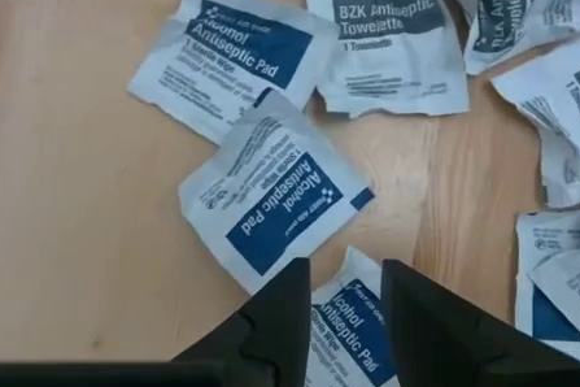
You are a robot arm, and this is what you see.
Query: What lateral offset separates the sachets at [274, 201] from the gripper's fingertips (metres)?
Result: 0.021 left
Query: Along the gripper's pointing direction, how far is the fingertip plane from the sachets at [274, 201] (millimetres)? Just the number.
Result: 27
